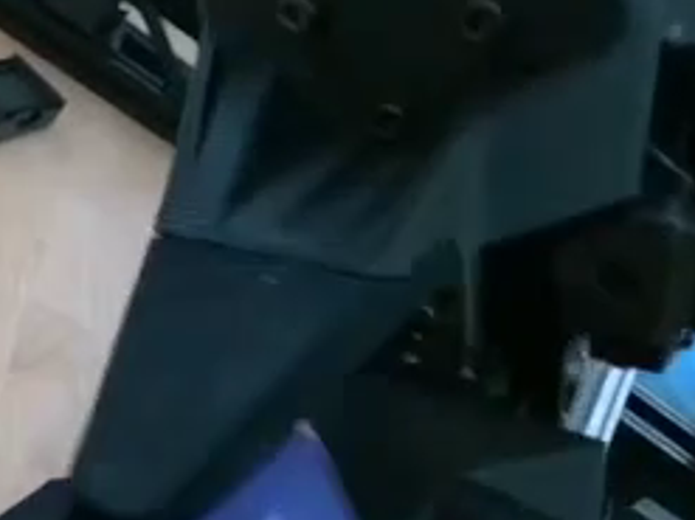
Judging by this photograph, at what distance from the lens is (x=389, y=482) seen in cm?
13.5

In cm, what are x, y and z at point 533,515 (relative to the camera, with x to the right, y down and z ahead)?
(1.8, 2.6, 9.6)

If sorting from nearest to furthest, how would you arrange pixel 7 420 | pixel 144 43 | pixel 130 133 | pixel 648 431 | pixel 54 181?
pixel 7 420 < pixel 54 181 < pixel 130 133 < pixel 144 43 < pixel 648 431

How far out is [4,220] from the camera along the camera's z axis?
341 mm

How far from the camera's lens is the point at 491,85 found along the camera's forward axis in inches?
4.51

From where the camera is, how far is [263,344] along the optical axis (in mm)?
97

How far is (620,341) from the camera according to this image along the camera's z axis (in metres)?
0.156

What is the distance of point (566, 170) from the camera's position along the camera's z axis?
117mm

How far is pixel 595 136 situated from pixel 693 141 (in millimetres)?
42

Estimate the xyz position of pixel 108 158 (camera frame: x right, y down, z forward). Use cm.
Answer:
(-11.7, -5.0, 43.9)

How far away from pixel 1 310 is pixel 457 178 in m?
0.234

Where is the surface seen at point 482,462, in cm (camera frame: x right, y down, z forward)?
(1.9, 3.0, 13.9)

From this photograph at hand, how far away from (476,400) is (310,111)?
0.057 m

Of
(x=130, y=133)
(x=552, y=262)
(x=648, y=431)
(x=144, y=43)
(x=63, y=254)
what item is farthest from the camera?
(x=648, y=431)

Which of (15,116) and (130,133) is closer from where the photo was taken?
(15,116)

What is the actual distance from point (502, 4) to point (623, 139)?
22mm

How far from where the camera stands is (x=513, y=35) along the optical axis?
0.370 ft

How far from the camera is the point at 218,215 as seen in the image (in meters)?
0.111

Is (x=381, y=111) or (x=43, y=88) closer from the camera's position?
(x=381, y=111)

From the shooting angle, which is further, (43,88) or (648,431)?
(648,431)

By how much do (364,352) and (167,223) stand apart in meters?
0.029

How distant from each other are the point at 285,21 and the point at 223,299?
0.043 meters

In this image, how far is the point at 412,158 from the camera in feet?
0.375
